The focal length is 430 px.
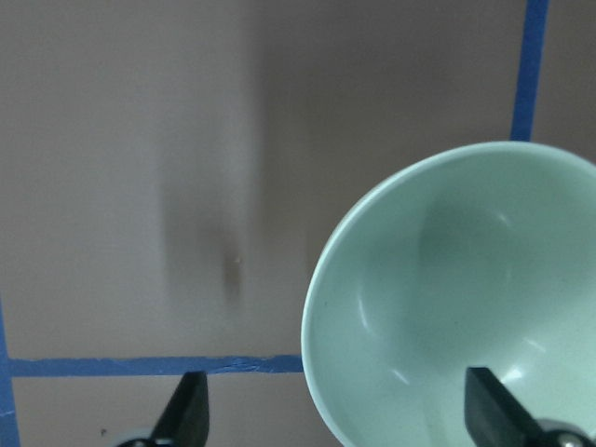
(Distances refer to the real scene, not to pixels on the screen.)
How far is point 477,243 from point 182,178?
128 mm

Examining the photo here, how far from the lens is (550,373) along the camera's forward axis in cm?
17.8

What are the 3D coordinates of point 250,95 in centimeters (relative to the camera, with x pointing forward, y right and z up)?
(17.0, -2.0, 5.1)

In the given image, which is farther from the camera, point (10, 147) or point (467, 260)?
point (467, 260)

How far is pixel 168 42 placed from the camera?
0.163 meters

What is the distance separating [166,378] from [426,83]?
171 millimetres

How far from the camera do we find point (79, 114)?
0.545 ft

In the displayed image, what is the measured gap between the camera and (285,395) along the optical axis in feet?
0.665

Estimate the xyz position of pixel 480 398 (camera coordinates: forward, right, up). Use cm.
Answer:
(13.3, 5.5, -5.3)

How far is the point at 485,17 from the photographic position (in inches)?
6.75

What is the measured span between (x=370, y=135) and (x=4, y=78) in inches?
5.60

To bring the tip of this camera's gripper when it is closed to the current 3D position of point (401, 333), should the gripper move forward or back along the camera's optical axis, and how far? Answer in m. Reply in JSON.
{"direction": "forward", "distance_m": 0.033}

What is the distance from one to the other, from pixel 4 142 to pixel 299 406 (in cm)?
16.9

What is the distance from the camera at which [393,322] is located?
192 mm

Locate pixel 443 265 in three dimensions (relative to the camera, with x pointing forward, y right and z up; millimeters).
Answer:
(191, 63, -18)

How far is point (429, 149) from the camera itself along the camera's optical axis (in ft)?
0.598

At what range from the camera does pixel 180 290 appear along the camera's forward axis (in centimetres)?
18.6

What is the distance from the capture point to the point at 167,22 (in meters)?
0.161

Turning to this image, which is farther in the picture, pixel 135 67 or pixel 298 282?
pixel 298 282

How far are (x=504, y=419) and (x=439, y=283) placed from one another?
0.081 m

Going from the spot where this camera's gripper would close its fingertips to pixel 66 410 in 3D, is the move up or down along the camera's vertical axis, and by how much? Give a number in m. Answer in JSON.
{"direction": "down", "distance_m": 0.026}

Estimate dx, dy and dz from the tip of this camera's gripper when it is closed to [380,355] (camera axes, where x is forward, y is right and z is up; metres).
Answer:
(0.026, 0.022, 0.001)

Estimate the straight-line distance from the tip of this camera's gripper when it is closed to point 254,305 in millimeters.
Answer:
50

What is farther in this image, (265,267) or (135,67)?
(265,267)

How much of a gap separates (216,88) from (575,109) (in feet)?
0.498
